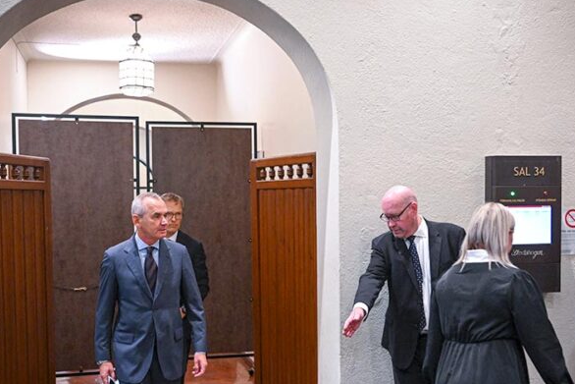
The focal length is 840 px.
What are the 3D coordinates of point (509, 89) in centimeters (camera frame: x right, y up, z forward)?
(120, 55, 455)

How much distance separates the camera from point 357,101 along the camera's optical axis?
434 centimetres

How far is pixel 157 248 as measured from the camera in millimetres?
4098

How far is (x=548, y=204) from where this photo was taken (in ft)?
14.8

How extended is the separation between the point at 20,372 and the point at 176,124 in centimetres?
378

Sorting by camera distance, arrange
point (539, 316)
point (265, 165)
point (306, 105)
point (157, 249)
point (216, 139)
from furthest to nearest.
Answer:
point (216, 139)
point (306, 105)
point (265, 165)
point (157, 249)
point (539, 316)

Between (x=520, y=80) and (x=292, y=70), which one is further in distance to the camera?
(x=292, y=70)

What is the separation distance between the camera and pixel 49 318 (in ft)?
17.7

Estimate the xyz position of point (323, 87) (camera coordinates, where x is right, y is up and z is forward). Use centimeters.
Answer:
(19, 54, 444)

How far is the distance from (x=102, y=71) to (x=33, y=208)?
20.3 ft

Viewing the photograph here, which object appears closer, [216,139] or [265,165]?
[265,165]

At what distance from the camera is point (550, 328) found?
2.95m

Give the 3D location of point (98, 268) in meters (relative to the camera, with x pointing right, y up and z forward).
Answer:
(-1.78, -0.72, 7.86)

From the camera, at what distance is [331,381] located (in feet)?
14.7

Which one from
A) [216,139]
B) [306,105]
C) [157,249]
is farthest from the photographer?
[216,139]

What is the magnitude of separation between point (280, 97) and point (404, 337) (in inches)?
152

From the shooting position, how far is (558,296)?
15.1ft

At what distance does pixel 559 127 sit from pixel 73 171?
4.74m

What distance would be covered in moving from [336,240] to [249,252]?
4088 mm

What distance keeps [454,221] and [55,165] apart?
452 centimetres

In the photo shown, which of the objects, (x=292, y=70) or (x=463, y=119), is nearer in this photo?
(x=463, y=119)

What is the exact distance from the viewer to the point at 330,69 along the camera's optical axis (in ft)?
14.1

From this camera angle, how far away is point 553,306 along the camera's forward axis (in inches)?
181
